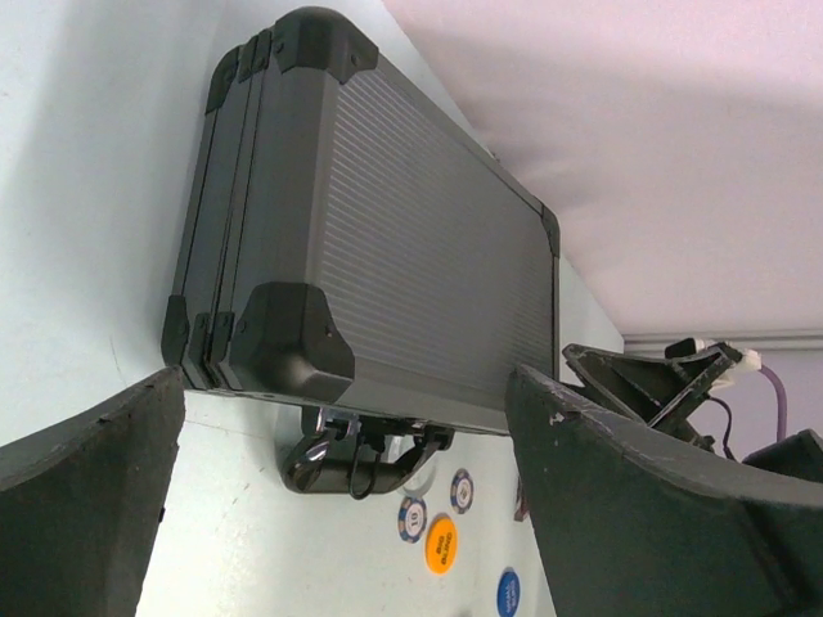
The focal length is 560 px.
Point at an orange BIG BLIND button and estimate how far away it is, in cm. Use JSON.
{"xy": [441, 546], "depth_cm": 50.6}
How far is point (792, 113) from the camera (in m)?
0.508
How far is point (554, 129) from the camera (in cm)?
59.3
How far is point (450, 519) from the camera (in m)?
0.519
